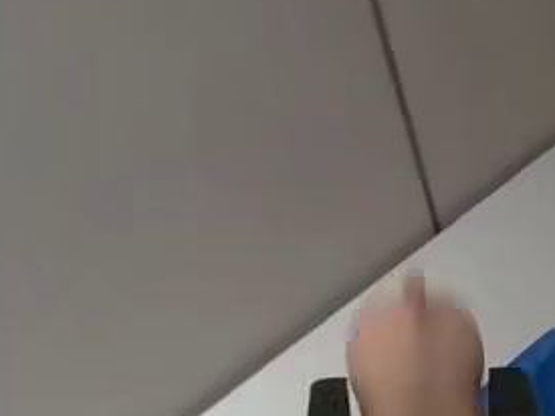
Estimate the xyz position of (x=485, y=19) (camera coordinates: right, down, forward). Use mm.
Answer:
(144, -131, 533)

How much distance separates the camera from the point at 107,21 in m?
0.399

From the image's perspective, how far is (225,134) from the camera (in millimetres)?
454

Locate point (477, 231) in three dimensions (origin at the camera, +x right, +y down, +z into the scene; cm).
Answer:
(14.0, 1.7, 54.9)

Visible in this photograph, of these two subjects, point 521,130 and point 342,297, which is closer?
point 342,297

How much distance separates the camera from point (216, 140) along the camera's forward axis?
453mm

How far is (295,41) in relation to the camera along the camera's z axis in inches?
18.07

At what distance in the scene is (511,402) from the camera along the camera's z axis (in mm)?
162

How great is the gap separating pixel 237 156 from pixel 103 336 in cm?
12.0

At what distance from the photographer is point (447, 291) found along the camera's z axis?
0.510m

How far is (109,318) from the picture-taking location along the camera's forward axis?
0.451 m

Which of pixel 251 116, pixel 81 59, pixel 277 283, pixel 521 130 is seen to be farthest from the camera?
pixel 521 130

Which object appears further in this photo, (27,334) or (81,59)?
(27,334)

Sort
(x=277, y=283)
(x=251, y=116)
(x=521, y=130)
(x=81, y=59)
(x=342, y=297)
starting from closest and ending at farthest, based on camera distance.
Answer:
(x=81, y=59) → (x=251, y=116) → (x=277, y=283) → (x=342, y=297) → (x=521, y=130)

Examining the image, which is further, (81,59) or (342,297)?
(342,297)

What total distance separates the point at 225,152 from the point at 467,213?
0.214 metres

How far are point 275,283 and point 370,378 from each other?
34.2cm

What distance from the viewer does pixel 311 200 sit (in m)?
0.502

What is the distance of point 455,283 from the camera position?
1.691 ft

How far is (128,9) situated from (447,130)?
24.5 cm

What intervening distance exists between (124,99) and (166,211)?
6.8cm

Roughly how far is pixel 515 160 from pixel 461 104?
0.270 feet

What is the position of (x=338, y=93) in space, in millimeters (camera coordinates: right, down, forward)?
(38, -70, 486)
